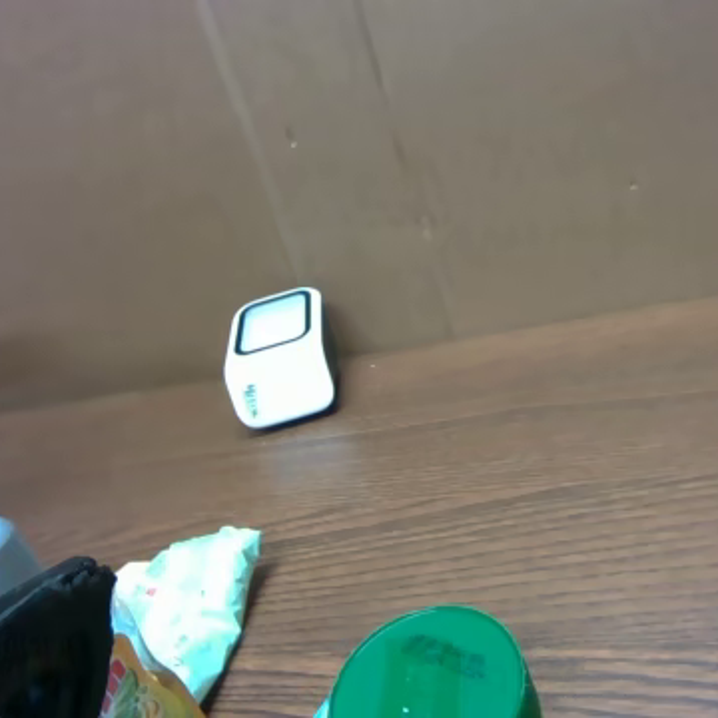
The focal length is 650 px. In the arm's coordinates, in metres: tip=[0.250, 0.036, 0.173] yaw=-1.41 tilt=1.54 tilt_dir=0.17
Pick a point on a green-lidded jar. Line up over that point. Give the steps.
Green-lidded jar: at (437, 667)
Spot straight below the gripper: below the image
Error right in the image ≈ -0.033 m
Error up in the image ≈ 0.074 m
Image right, in the arm's axes = (cos(yaw), sin(yaw)) = (cos(-1.41), sin(-1.41)) = (0.160, -0.987)
Image up, in the arm's axes = (-sin(yaw), cos(yaw)) = (0.987, 0.160)
Move = error right × image right + error up × image up = -0.033 × (0.160, -0.987) + 0.074 × (0.987, 0.160) = (0.068, 0.044) m
Goal = tip + move = (0.250, 0.036) + (0.068, 0.044) = (0.318, 0.080) m
Length of the move = √(0.068² + 0.044²) = 0.081 m
Lined up before the move (within 0.02 m)? 0.081 ≥ 0.02, so no
